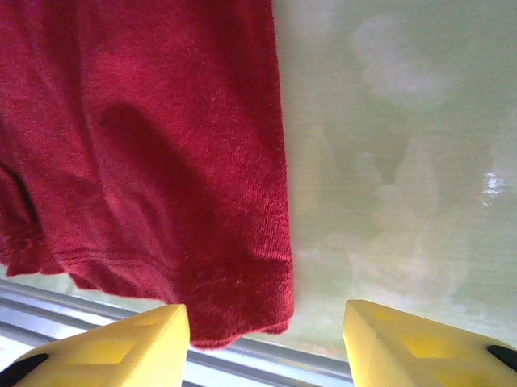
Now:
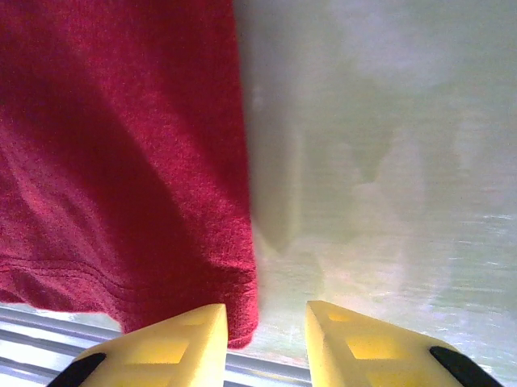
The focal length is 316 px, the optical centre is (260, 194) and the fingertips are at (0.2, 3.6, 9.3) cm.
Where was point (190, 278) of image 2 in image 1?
[236, 267]
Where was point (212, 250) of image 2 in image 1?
[256, 243]
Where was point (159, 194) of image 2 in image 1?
[215, 196]
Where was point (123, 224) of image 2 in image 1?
[185, 219]
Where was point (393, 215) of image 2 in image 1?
[411, 214]
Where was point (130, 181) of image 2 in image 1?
[192, 184]
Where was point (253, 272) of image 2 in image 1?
[290, 263]
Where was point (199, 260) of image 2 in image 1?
[245, 251]
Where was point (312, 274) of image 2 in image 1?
[341, 267]
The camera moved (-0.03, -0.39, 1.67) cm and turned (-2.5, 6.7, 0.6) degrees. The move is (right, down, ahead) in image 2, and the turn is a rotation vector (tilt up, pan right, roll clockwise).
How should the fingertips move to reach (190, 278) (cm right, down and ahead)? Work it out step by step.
Same point in image 1: (236, 267)
Lens distortion: small
Without the rotation = (236, 267) rotated by (2.5, -6.7, -0.6) degrees = (199, 254)
Shift in y = 254 - 278 = -24 px
Pixels from centre = 254 - 194 = 60 px
Depth = (focal length · move down - pixels from centre · move ahead) / shift = (316 · (-0.39) - 60 · 1.67) / (-24) = (-123.24 - 100.2) / (-24) = -223.44 / (-24) = 9.3 cm
Right of the camera = (x - centre x) · depth / focal length = (190 - 260) · 9.3 / 316 = -2.1 cm
Down from the camera = (y - centre y) · depth / focal length = (278 - 194) · 9.3 / 316 = 2.5 cm
Offset = (right, down, depth) - fingertips = (-2.1, 2.5, 9.3) - (0.2, 3.6, 9.3) = (-2.3, -1.1, 0.0) cm
Would closing now pinch that exact spot? maybe
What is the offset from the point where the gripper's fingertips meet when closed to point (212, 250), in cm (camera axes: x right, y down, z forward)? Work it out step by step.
Same point in image 1: (256, 243)
Lens distortion: small
Without the rotation = (256, 243) rotated by (2.5, -6.7, -0.6) degrees = (219, 230)
Shift in y = 230 - 250 = -20 px
Pixels from centre = 230 - 194 = 36 px
Depth = (focal length · move down - pixels from centre · move ahead) / shift = (316 · (-0.39) - 36 · 1.67) / (-20) = (-123.24 - 60.12) / (-20) = -183.36 / (-20) = 9.2 cm
Right of the camera = (x - centre x) · depth / focal length = (212 - 260) · 9.2 / 316 = -1.4 cm
Down from the camera = (y - centre y) · depth / focal length = (250 - 194) · 9.2 / 316 = 1.6 cm
Offset = (right, down, depth) - fingertips = (-1.4, 1.6, 9.2) - (0.2, 3.6, 9.3) = (-1.6, -2.0, -0.1) cm
Would closing now pinch that exact spot? no
